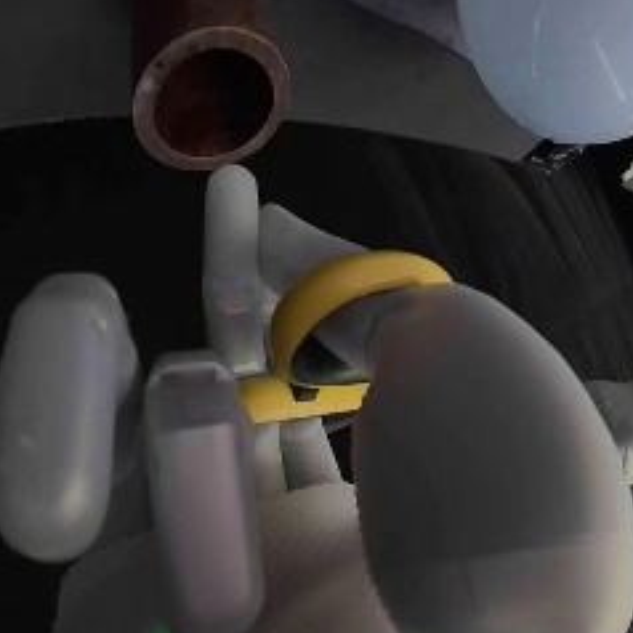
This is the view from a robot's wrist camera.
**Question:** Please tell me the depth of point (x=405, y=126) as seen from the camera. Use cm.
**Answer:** about 40.5 centimeters

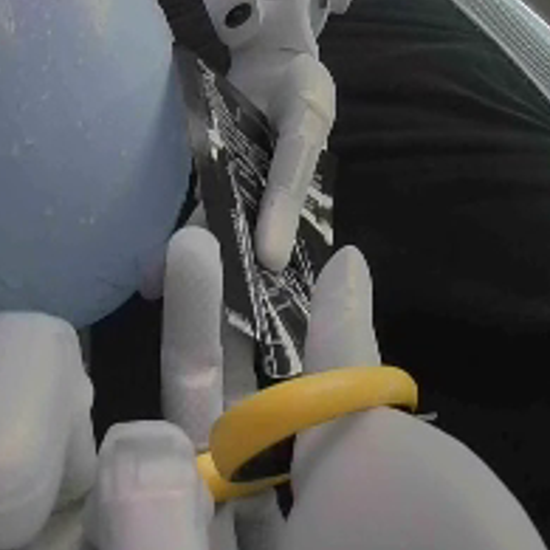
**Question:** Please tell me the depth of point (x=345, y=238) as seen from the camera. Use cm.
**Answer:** about 96.5 centimeters

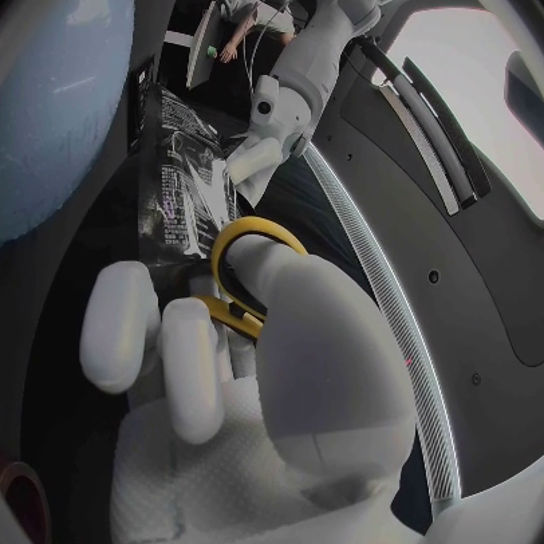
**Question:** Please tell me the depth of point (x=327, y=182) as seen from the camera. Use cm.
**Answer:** about 205.3 centimeters

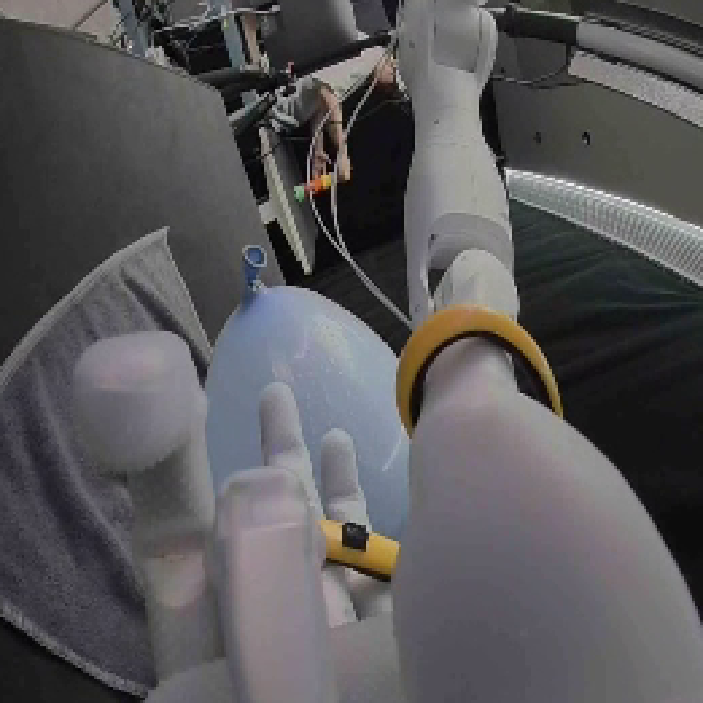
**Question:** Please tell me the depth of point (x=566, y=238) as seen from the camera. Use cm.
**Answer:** about 191.8 centimeters

